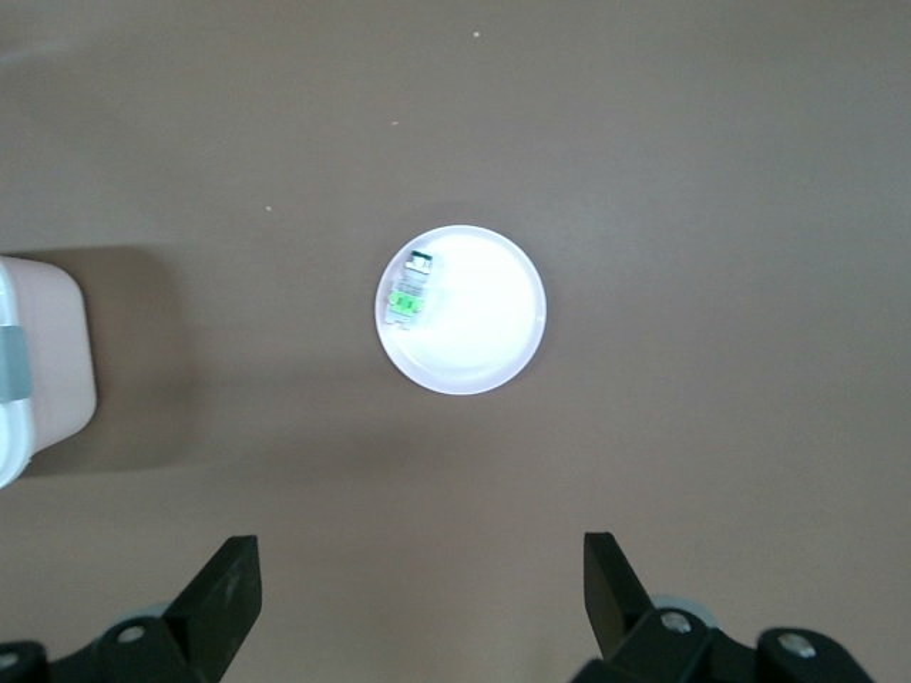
Compute the depth of the pink plate @ 493,349 in camera coordinates. Measure in centimeters. Roughly is fine. Leave out the unit. 62
Could you tell me the width of the pink plate @ 493,349 in centimeters? Roughly is fine. Leave out the unit. 19
